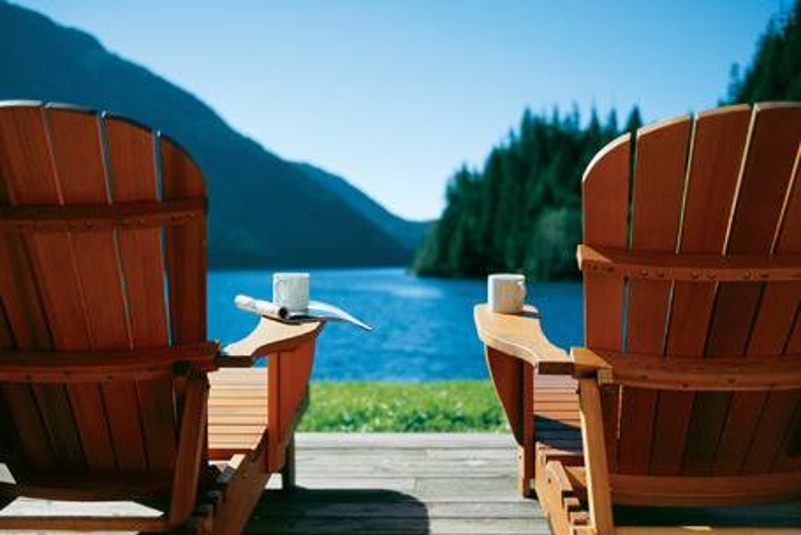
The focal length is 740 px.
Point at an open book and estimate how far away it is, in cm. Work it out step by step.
Location: (298, 315)
Endpoints: (235, 301), (372, 329)
Size in the image = √((372 - 235)² + (329 - 301)²) = 140 px
Real size ≈ 34.0 cm
Depth = focal length · real size / size in the image = 740 · 34.0 / 140 = 179.7 cm
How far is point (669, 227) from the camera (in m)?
1.365
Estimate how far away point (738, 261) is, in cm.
135.7
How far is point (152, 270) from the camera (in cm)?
141.4
